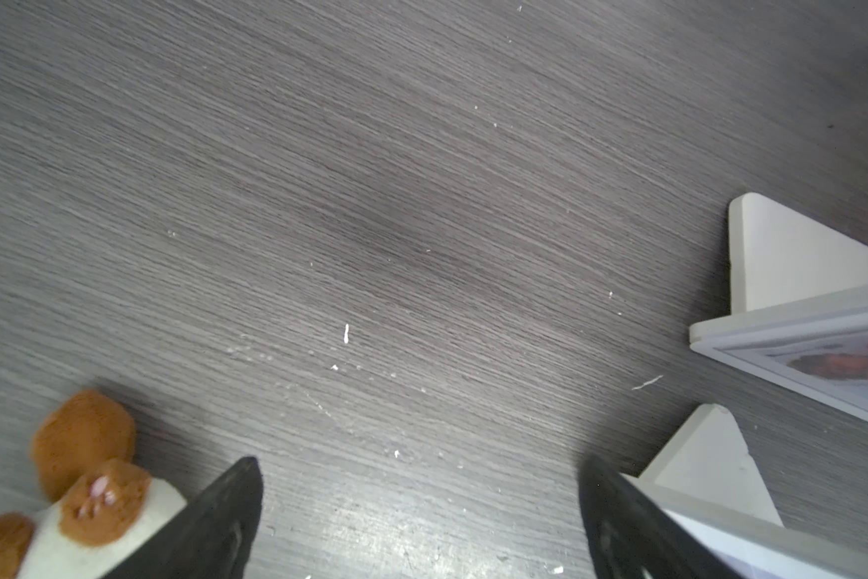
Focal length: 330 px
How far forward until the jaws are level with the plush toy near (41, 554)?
Roughly 0.7 cm.
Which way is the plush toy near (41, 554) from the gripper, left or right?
Easy: left.
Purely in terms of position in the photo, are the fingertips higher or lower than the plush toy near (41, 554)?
The fingertips are higher in the photo.
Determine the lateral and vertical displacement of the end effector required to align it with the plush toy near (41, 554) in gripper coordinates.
Shift 13.9 cm to the left and 5.2 cm down.
